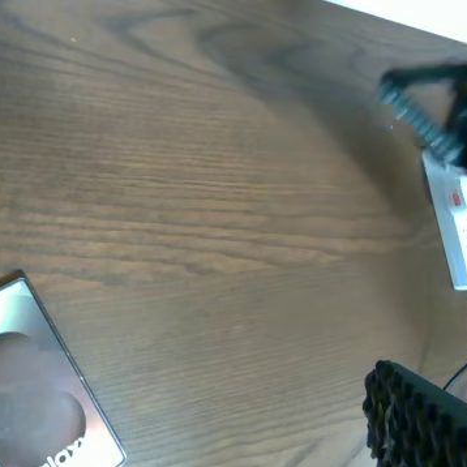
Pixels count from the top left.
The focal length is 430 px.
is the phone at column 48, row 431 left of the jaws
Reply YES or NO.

YES

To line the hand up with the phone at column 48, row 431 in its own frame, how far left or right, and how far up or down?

10.0 cm to the left, 19.0 cm down

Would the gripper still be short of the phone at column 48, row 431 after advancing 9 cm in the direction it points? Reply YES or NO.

YES

